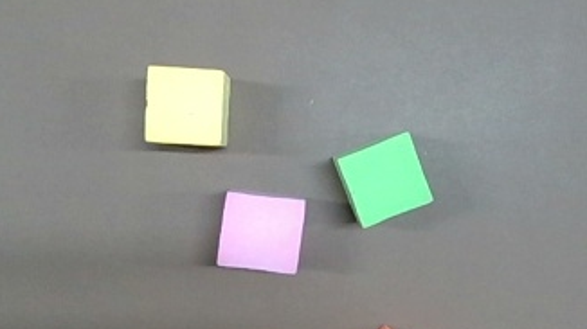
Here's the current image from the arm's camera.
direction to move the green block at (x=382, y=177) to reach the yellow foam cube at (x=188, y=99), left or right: left
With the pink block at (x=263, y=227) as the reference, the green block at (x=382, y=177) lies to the right in the picture.
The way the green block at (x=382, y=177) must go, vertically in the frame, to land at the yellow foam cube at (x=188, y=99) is up.
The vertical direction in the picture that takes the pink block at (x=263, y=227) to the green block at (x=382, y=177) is up.
